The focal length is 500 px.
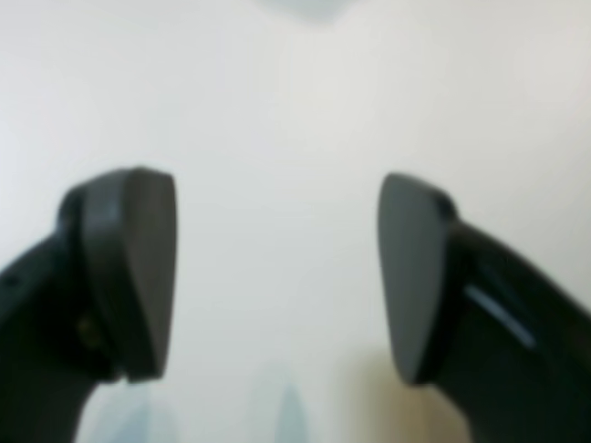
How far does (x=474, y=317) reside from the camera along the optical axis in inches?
3.10

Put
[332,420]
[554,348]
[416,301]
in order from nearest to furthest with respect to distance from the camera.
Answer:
[554,348] < [416,301] < [332,420]

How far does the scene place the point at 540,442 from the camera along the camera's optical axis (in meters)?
0.066

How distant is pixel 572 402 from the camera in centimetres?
6.1

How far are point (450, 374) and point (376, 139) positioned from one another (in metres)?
0.122

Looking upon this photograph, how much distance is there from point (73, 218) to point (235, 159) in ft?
0.364

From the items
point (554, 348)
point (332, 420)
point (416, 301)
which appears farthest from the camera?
point (332, 420)

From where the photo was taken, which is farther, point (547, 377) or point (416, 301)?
point (416, 301)

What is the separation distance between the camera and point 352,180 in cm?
18.8

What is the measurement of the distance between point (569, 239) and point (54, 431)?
186 mm

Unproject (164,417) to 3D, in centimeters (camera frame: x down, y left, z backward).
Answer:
(6.3, 4.2, -15.6)

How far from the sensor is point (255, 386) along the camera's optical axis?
162 millimetres

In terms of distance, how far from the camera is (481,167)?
19.7cm

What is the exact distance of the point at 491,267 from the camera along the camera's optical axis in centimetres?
7.8

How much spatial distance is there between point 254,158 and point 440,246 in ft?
0.375

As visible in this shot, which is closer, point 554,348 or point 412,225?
point 554,348

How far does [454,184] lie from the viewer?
193 millimetres

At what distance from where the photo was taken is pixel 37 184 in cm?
17.3

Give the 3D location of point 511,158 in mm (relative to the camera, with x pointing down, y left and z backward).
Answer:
(-24, -84, -200)

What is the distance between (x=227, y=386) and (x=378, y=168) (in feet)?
0.316

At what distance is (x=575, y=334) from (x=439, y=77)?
16.1cm

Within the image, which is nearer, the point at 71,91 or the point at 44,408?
the point at 44,408

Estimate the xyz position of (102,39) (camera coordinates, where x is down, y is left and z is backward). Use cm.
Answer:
(-7.0, 7.4, -19.2)
